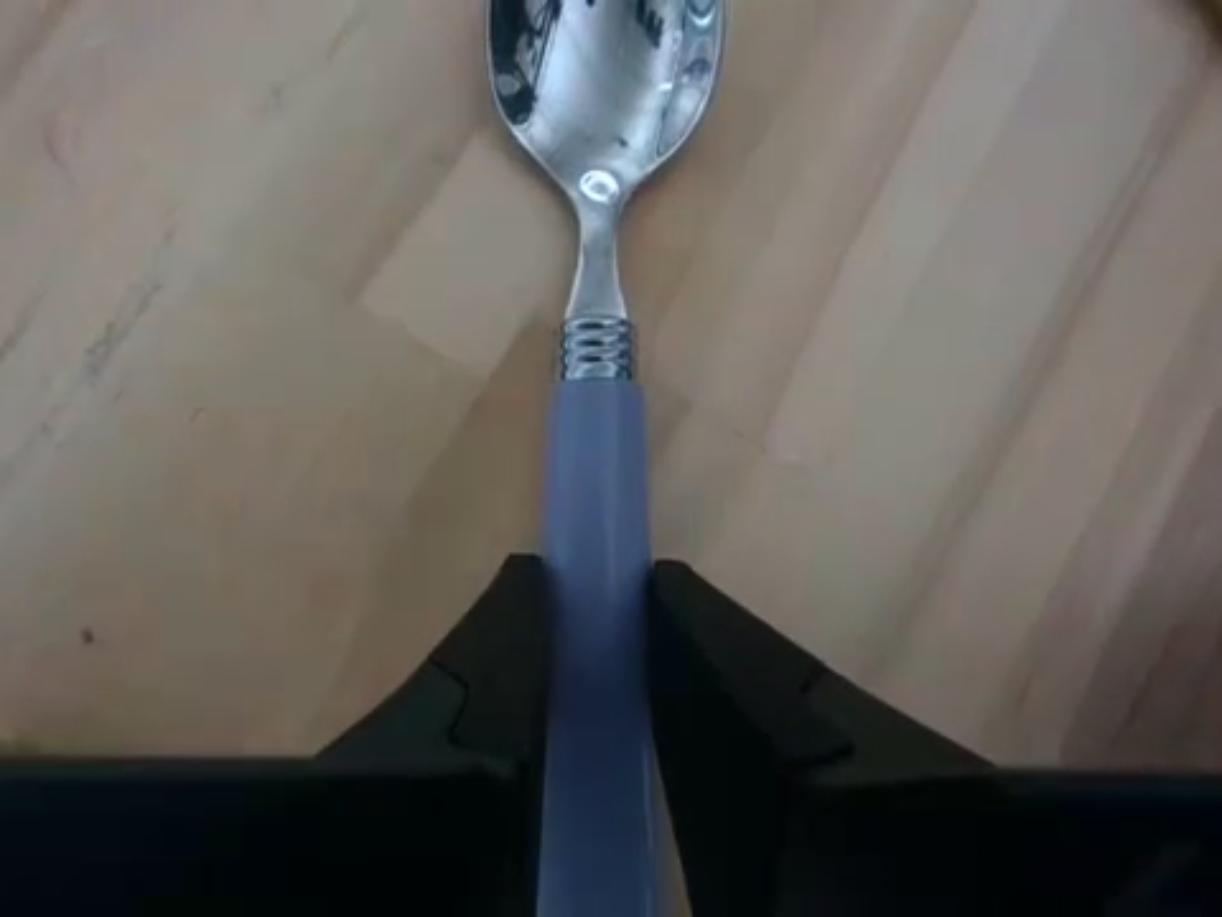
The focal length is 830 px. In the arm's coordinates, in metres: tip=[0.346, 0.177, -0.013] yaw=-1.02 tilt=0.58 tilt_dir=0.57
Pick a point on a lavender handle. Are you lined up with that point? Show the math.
Lavender handle: pixel (599, 880)
Spot straight below the gripper: (611, 610)
Error right in the image ≈ -0.003 m
Error up in the image ≈ -0.028 m
Image right, in the arm's axes = (cos(yaw), sin(yaw)) = (cos(-1.02), sin(-1.02)) = (0.523, -0.852)
Image up, in the arm's axes = (-sin(yaw), cos(yaw)) = (0.852, 0.523)
Move = error right × image right + error up × image up = -0.003 × (0.523, -0.852) + (-0.028) × (0.852, 0.523) = (-0.025, -0.012) m
Target = tip + move = (0.346, 0.177) + (-0.025, -0.012) = (0.321, 0.165) m
Distance to move = √((-0.025)² + (-0.012)²) = 0.028 m
Lined up (within 0.02 m)? 0.028 ≥ 0.02, so no
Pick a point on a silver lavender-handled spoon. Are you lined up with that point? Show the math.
Silver lavender-handled spoon: pixel (607, 64)
Spot straight below the gripper: (611, 610)
Error right in the image ≈ -0.001 m
Error up in the image ≈ 0.066 m
Image right, in the arm's axes = (cos(yaw), sin(yaw)) = (cos(-1.02), sin(-1.02)) = (0.523, -0.852)
Image up, in the arm's axes = (-sin(yaw), cos(yaw)) = (0.852, 0.523)
Move = error right × image right + error up × image up = -0.001 × (0.523, -0.852) + 0.066 × (0.852, 0.523) = (0.056, 0.035) m
Target = tip + move = (0.346, 0.177) + (0.056, 0.035) = (0.402, 0.212) m
Distance to move = √(0.056² + 0.035²) = 0.066 m
Lined up (within 0.02 m)? 0.066 ≥ 0.02, so no
